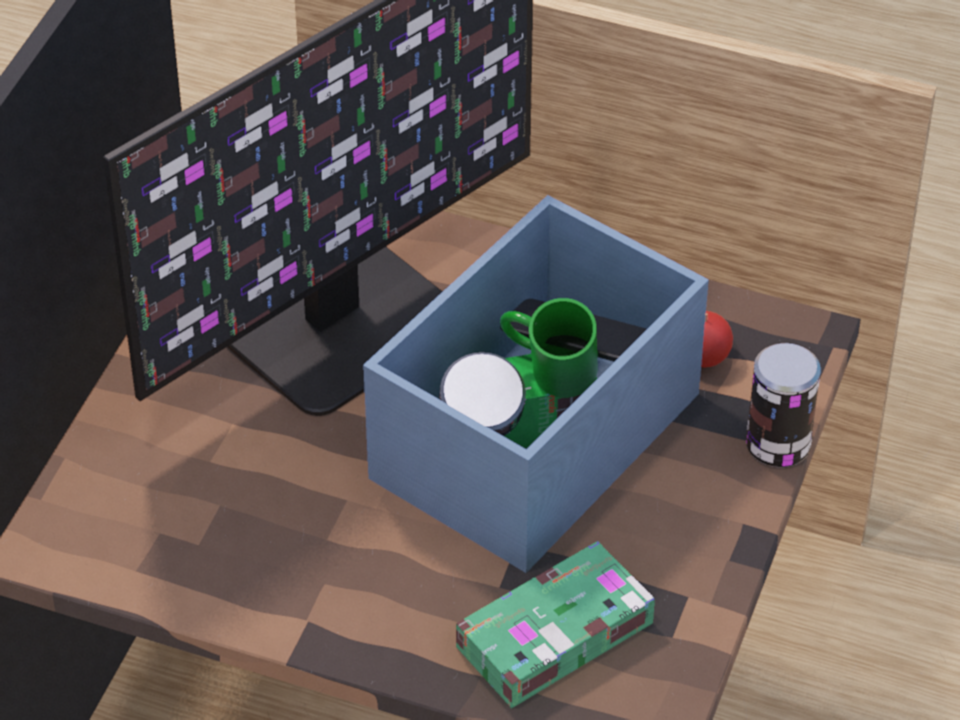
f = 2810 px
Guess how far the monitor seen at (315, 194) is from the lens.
2.82 m.

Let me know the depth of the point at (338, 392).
2.92 m.

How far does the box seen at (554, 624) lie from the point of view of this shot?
2.68 m.

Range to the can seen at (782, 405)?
2.79 m.

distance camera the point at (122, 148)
2.58 m.

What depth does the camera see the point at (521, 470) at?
2.66 m.

